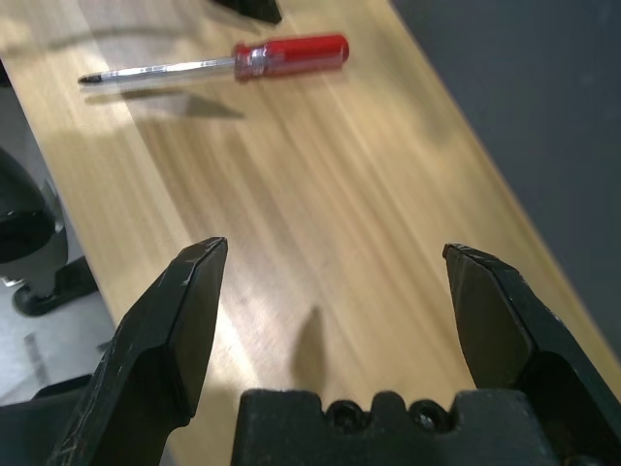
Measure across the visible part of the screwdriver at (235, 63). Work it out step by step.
Actual span ≈ 18.5 cm
Endpoints: (80, 84), (348, 48)
Span in the image = √((348 − 80)² + (84 − 48)²) = 270 px
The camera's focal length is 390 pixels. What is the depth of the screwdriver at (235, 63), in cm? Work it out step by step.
Distance = focal length × actual span ÷ span in the image = 390 × 18.5 ÷ 270 = 26.7 cm
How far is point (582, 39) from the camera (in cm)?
22.3
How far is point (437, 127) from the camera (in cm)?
29.8
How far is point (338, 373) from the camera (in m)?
0.222
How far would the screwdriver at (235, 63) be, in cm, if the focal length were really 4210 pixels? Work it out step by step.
Distance = focal length × actual span ÷ span in the image = 4210 × 18.5 ÷ 270 = 288.5 cm
